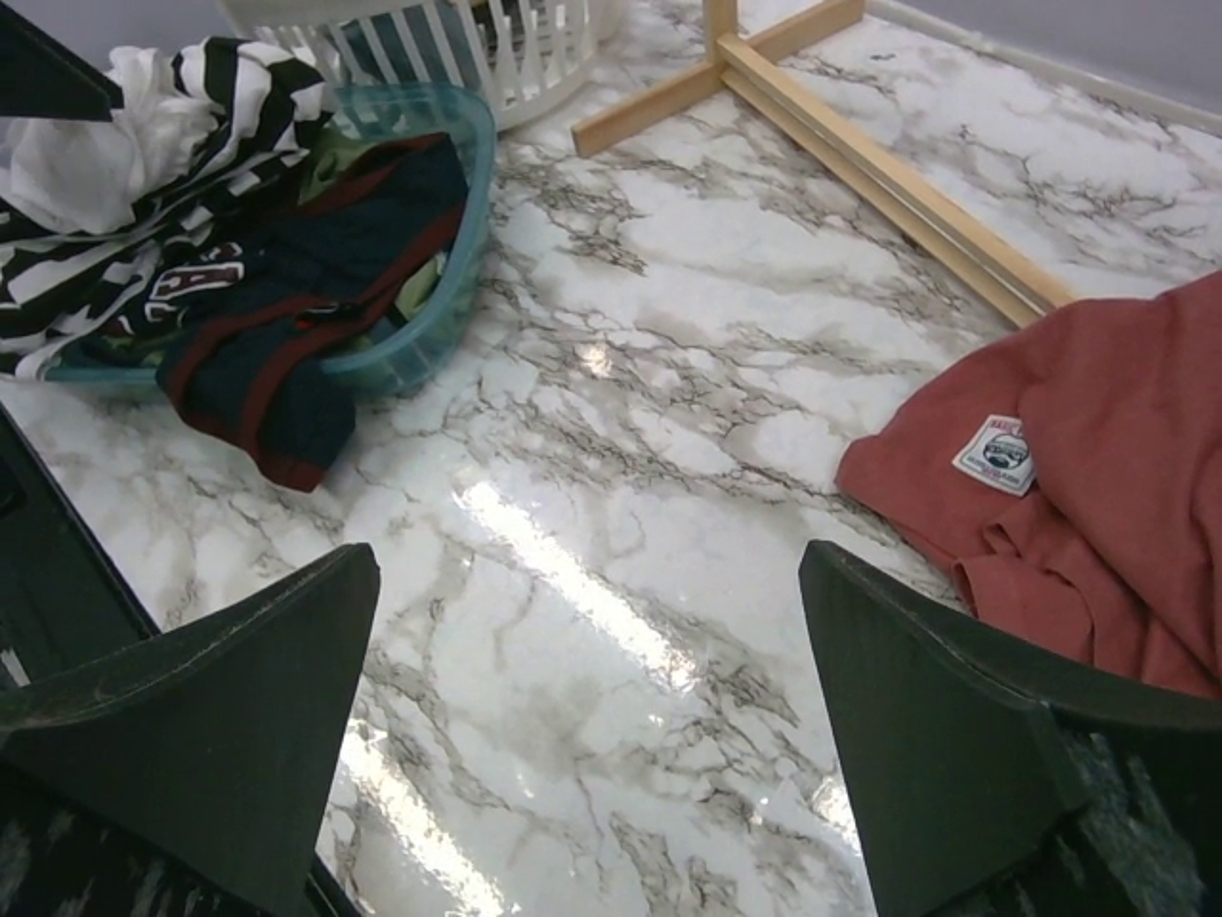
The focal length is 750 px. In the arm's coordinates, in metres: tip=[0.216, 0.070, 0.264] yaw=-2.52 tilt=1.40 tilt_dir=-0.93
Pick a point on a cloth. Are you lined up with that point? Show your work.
Cloth: pixel (79, 176)
Where the gripper would land if lowered vertically: (677, 762)
Error right in the image ≈ -0.308 m
Error up in the image ≈ 0.292 m
Image right, in the arm's axes = (cos(yaw), sin(yaw)) = (cos(-2.52), sin(-2.52)) = (-0.813, -0.582)
Image up, in the arm's axes = (-sin(yaw), cos(yaw)) = (0.582, -0.813)
Move = error right × image right + error up × image up = -0.308 × (-0.813, -0.582) + 0.292 × (0.582, -0.813) = (0.420, -0.058) m
Target = tip + move = (0.216, 0.070) + (0.420, -0.058) = (0.636, 0.012) m
Distance to move = √(0.420² + (-0.058)²) = 0.424 m
Lined up (within 0.02 m)? 0.424 ≥ 0.02, so no
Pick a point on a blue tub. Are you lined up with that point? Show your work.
Blue tub: pixel (401, 362)
Where the gripper would land if lowered vertically: (677, 762)
Error right in the image ≈ -0.146 m
Error up in the image ≈ 0.215 m
Image right, in the arm's axes = (cos(yaw), sin(yaw)) = (cos(-2.52), sin(-2.52)) = (-0.813, -0.582)
Image up, in the arm's axes = (-sin(yaw), cos(yaw)) = (0.582, -0.813)
Move = error right × image right + error up × image up = -0.146 × (-0.813, -0.582) + 0.215 × (0.582, -0.813) = (0.244, -0.090) m
Target = tip + move = (0.216, 0.070) + (0.244, -0.090) = (0.460, -0.020) m
Distance to move = √(0.244² + (-0.090)²) = 0.260 m
Lined up (within 0.02 m)? 0.260 ≥ 0.02, so no
